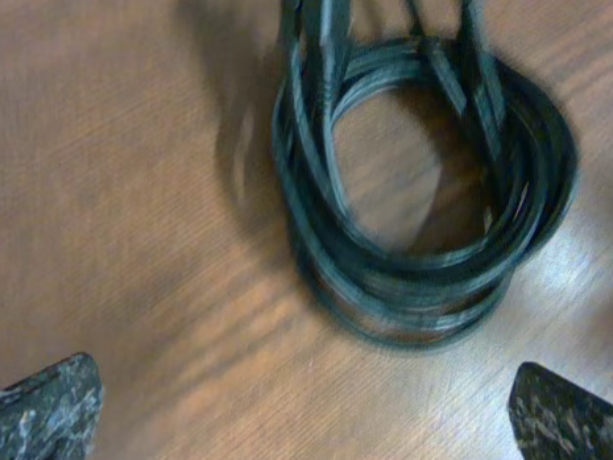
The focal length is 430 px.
Prompt: How far off is the spot at 69,407 from whoever took this picture?
Response: 0.083m

Prompt: Need depth of the spot at 595,258 from the camera.
Response: 0.199m

Prompt: The spot at 52,339 — depth?
Response: 0.154m

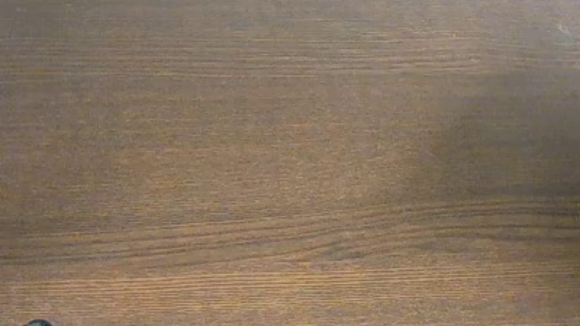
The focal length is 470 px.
Prompt: How far off is the spot at 128,6 from whoever took this picture?
Response: 0.455m

Prompt: Need depth of the spot at 322,113 from the camera.
Response: 0.398m

Prompt: The spot at 470,181 — depth?
Response: 0.369m

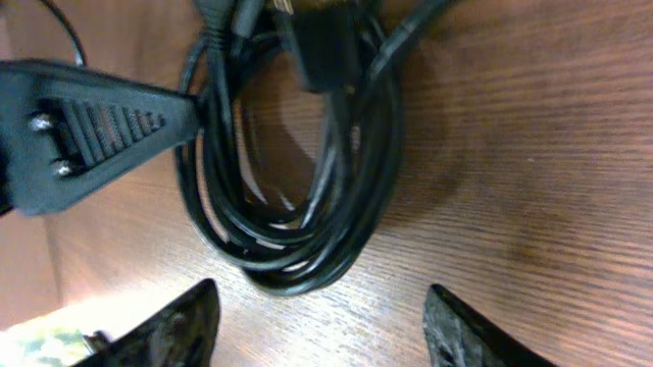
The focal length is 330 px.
Prompt: How far off is the spot at 229,137 from whoever took this picture?
Response: 0.165m

Prompt: Need depth of the spot at 448,97 from the camera.
Response: 0.106m

Prompt: The spot at 24,219 — depth?
Response: 0.749m

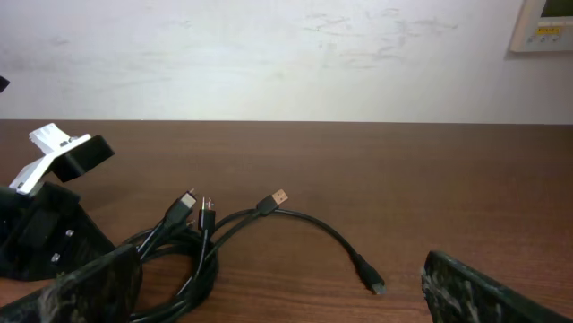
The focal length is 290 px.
Prompt: How far off is the spot at 38,102 from whoever took this picture?
Response: 0.674m

Prompt: Need depth of the spot at 112,89 from the camera.
Response: 0.637m

Prompt: The spot at 394,210 — depth?
Response: 0.367m

